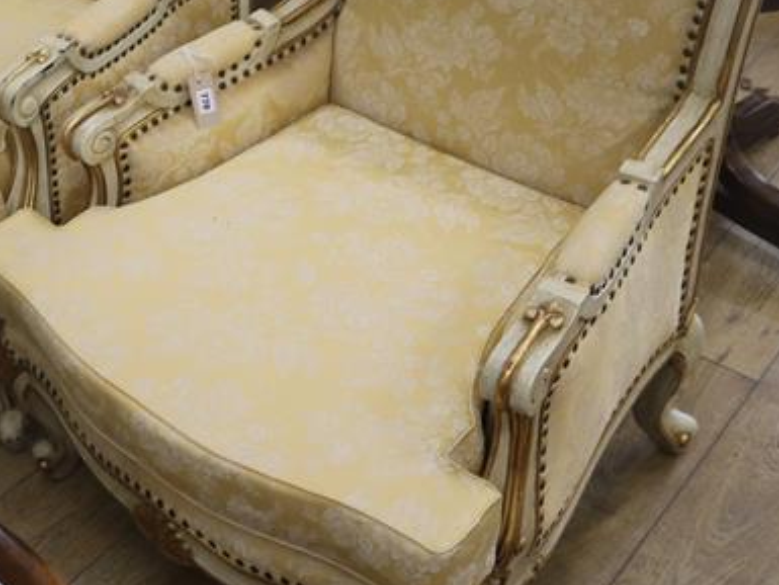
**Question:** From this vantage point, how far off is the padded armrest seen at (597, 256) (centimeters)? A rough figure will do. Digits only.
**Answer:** 180

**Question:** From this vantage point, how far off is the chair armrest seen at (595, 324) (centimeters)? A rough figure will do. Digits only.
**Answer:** 181

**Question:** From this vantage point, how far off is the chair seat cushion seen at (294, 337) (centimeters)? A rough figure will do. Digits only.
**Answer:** 193

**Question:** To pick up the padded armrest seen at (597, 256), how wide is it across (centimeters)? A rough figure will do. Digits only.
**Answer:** 7

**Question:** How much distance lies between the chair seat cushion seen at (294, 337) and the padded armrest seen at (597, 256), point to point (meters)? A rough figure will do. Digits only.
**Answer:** 0.34

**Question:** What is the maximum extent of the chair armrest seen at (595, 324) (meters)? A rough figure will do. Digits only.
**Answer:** 0.52

